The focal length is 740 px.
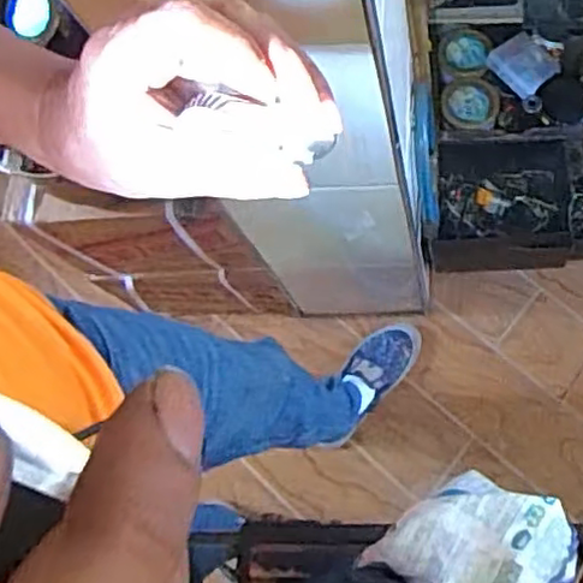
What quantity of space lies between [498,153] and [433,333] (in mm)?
387

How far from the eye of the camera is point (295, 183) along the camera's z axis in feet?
1.016

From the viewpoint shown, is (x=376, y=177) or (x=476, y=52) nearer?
(x=376, y=177)

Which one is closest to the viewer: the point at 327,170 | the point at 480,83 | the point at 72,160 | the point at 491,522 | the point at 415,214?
the point at 72,160

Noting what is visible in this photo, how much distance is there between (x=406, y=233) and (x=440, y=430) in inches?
19.96

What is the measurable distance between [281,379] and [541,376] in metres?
0.595

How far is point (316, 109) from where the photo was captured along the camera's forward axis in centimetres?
29.9

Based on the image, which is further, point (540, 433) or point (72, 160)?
point (540, 433)

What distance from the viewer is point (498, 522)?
52.2 centimetres

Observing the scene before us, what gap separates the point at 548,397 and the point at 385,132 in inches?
31.22

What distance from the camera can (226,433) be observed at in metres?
0.907

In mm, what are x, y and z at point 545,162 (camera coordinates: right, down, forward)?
(461, -230, 1278)

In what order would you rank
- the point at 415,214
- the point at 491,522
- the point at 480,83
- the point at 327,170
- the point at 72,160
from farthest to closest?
the point at 480,83 → the point at 415,214 → the point at 327,170 → the point at 491,522 → the point at 72,160

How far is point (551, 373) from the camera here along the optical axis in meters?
1.363

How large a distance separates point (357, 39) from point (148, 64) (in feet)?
1.237

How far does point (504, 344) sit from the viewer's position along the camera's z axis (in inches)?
55.50

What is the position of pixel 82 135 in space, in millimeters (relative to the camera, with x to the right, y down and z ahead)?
(-84, -66, 319)

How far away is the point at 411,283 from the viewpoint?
132.7 cm

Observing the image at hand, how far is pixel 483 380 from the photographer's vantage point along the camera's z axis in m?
1.400

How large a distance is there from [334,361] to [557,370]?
42.4cm

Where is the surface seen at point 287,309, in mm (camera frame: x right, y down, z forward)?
(1, 30, 1513)

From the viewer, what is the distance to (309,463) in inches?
57.14
